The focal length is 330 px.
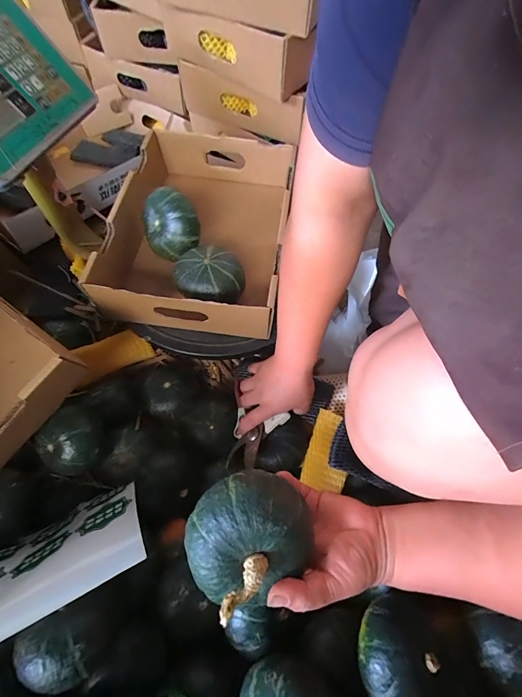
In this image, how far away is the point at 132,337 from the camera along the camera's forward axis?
1.890 ft

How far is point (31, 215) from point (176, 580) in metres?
0.647

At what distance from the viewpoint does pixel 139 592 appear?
37.4cm

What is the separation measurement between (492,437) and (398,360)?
76 mm

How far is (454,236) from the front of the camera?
0.159 meters

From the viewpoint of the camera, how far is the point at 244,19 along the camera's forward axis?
47.2 cm

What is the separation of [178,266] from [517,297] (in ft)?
1.406

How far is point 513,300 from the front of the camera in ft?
0.422

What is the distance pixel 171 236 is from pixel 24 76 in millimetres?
267

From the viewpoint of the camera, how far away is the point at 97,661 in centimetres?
31.7

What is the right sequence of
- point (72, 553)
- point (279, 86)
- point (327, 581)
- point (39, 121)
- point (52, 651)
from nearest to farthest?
point (327, 581), point (52, 651), point (72, 553), point (39, 121), point (279, 86)

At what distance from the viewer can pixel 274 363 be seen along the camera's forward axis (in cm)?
42.2

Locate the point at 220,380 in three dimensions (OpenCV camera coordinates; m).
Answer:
(-0.073, 0.059, 0.591)

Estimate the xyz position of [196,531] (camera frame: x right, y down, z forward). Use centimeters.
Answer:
(-4.8, 13.7, 24.4)

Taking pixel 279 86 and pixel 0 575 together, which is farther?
pixel 279 86

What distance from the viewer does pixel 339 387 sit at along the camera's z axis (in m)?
0.528

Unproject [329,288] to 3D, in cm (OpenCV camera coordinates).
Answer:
(7.0, -6.1, 33.5)

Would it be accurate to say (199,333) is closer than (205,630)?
No

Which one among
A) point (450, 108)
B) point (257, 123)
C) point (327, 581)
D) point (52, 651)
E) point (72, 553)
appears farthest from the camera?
point (257, 123)

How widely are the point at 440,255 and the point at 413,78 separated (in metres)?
0.095

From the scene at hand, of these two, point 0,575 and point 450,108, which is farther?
point 0,575

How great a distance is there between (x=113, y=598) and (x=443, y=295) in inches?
17.31

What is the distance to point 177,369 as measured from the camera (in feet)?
1.891
